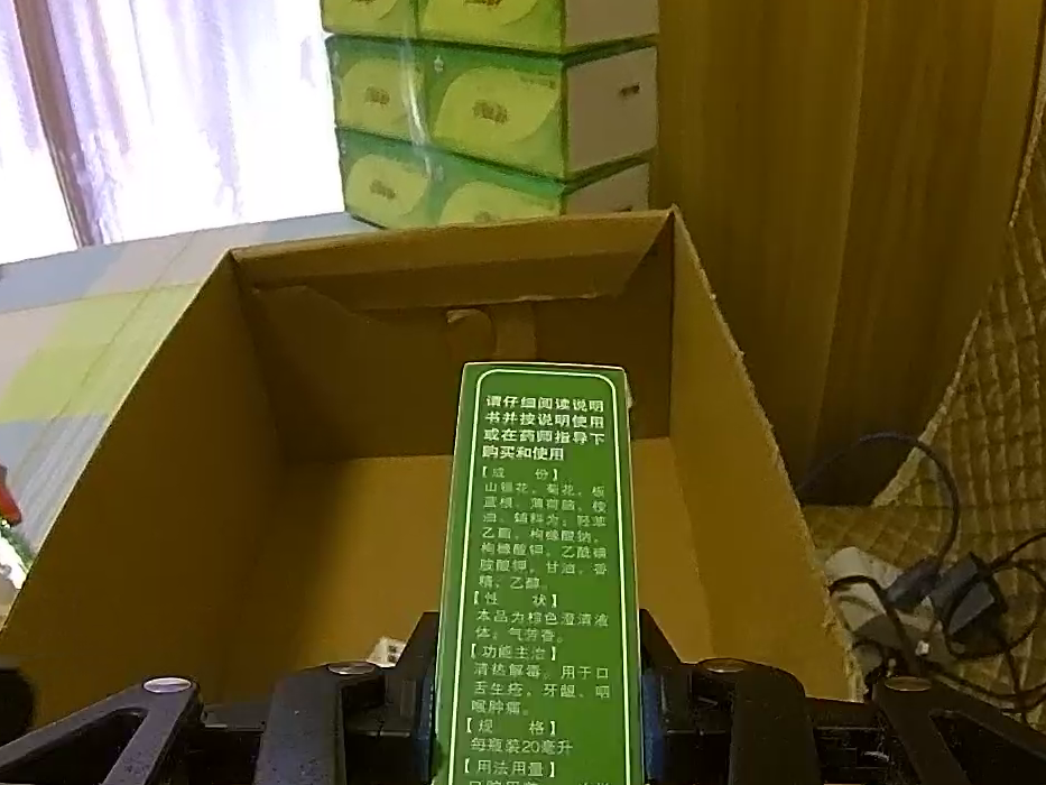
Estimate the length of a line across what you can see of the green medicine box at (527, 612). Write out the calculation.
True span ≈ 2.6 cm
Opposite edges: (441, 612), (638, 612)
Span in the image = 638 − 441 = 197 px
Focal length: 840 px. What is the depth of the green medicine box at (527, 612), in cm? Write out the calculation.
Depth = focal length × true span ÷ span in the image = 840 × 2.6 ÷ 197 = 11.1 cm
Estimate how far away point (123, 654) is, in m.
0.248
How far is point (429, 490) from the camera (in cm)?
41.5
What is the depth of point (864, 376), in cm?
86.9
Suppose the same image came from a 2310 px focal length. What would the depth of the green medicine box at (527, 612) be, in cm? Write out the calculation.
Depth = focal length × true span ÷ span in the image = 2310 × 2.6 ÷ 197 = 30.5 cm
